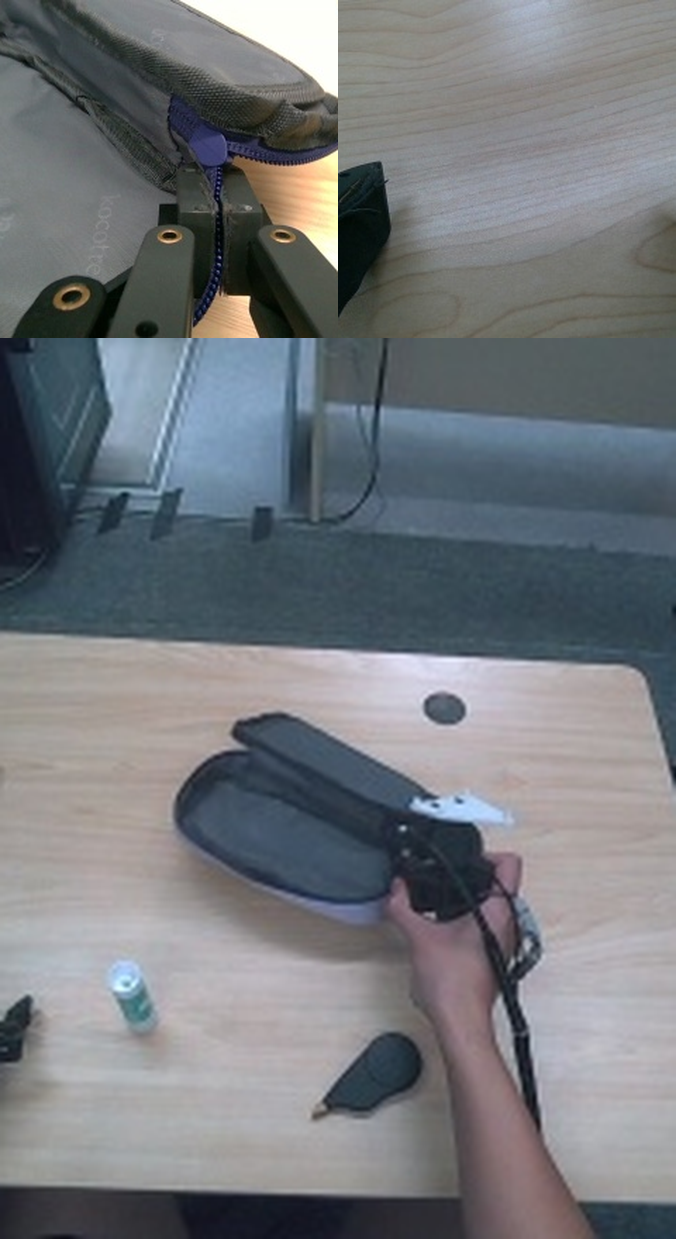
Q1. Tell me the distance from the viewpoint to the purple slider @ (209, 150). (in cm)
A1. 9.8cm from the camera.

Q2. How far away does point (152, 212) sit from the point where this was shot (cm)?
A2. 16.2cm from the camera.

Q3. Could you check if point (148, 169) is closer to the camera than 8cm?
A3. No

Q4. Camera-to-point (256, 192) range (cm)?
A4. Close to 16.3cm.

Q5. How far does point (303, 48) lie from the point of view of this shot (cm)?
A5. Estimated at 21.8cm.

Q6. How much farther than point (306, 295) is point (278, 133) from the camera (cm)?
A6. It's 3.7cm farther away.

Q7. Along the viewing direction, how far away is point (108, 224) (cm)?
A7. Around 16.3cm.

